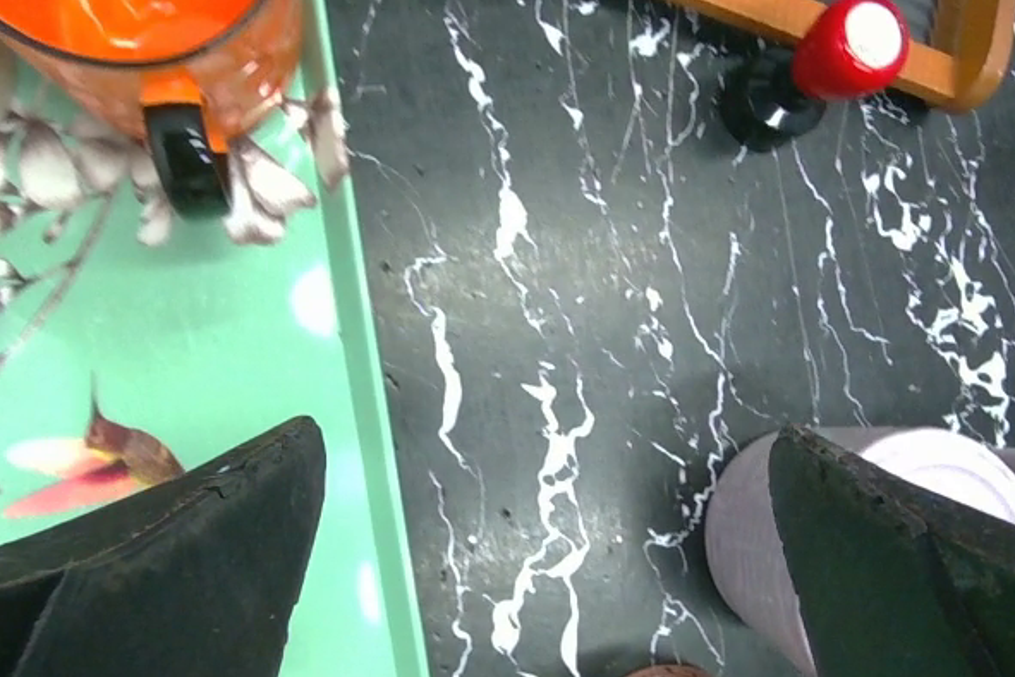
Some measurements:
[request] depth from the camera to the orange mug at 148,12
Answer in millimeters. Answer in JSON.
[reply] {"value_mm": 249}
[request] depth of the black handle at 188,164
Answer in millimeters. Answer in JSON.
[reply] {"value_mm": 200}
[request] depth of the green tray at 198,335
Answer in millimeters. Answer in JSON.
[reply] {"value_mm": 264}
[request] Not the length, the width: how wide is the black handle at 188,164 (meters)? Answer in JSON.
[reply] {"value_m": 0.015}
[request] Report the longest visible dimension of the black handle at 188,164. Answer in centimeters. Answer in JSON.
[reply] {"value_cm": 3.2}
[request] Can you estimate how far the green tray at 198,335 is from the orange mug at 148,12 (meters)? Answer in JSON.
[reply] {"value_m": 0.111}
